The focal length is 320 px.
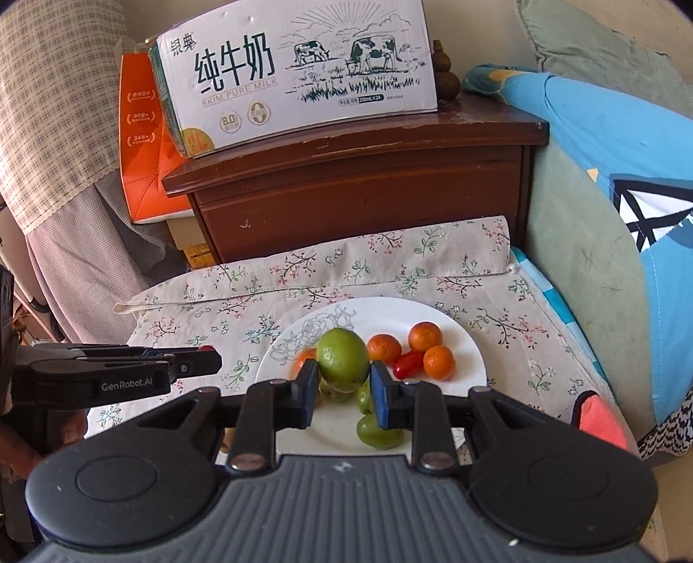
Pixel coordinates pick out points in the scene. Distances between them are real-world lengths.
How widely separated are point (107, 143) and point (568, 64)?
866 mm

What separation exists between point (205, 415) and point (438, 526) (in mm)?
62

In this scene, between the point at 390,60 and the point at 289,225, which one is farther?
the point at 289,225

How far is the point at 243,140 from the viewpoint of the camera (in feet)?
1.252

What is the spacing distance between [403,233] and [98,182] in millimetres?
543

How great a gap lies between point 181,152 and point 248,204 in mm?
152

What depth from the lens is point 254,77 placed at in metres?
0.330

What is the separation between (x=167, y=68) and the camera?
0.311m

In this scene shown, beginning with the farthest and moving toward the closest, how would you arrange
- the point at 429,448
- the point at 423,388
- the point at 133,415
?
the point at 133,415 → the point at 423,388 → the point at 429,448

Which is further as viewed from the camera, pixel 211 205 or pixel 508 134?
pixel 211 205

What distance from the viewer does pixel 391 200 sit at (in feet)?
1.261

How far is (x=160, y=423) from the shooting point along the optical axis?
0.229ft

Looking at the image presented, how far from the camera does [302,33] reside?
0.294 meters

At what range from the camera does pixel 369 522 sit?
0.137 ft

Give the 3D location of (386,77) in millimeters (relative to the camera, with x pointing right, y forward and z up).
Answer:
(54, 328, 261)

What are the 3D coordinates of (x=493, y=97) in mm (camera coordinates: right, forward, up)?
(246, 412, 316)

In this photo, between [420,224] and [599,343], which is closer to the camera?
[599,343]

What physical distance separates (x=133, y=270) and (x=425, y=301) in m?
0.525

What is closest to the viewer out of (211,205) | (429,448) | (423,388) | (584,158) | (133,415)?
(429,448)

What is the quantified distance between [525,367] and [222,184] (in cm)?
40.2

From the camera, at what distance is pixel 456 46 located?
0.511m

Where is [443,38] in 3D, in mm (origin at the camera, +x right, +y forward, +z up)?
(216, 504, 540)

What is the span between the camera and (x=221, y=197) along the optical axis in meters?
0.387
